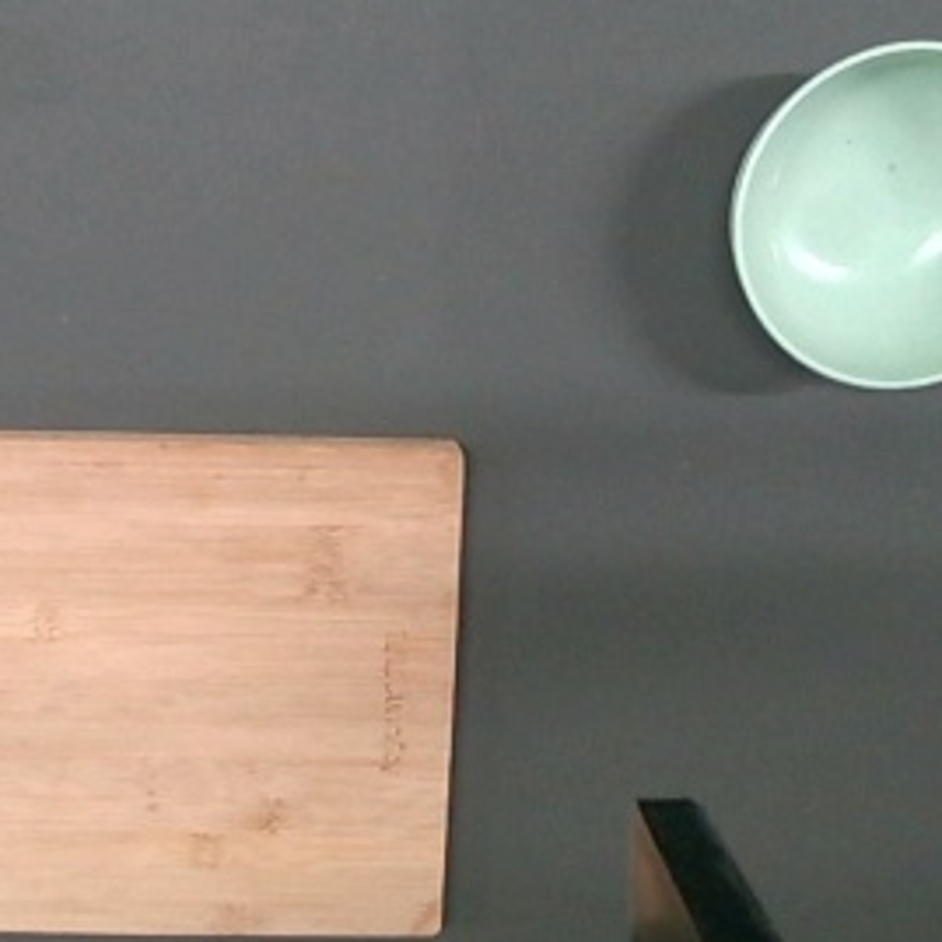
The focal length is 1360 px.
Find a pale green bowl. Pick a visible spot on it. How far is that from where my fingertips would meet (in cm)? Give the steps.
Where the fingertips would meet: pixel (240, 892), depth ≈ 16.4 cm
Pale green bowl: pixel (901, 222), depth ≈ 56.6 cm
Ahead = object depth - fingertip depth = 56.6 - 16.4 = 40.2 cm
Right of the fingertips ≈ 25.1 cm
Down from the fingertips ≈ -12.8 cm
Distance = √(ahead² + right² + down²) = √(40.2² + 25.1² + (-12.8)²) = 49.1 cm
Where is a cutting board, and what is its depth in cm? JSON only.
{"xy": [92, 681], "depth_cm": 60.4}
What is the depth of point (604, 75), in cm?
56.2
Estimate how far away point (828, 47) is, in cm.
56.1
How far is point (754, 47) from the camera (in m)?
0.561
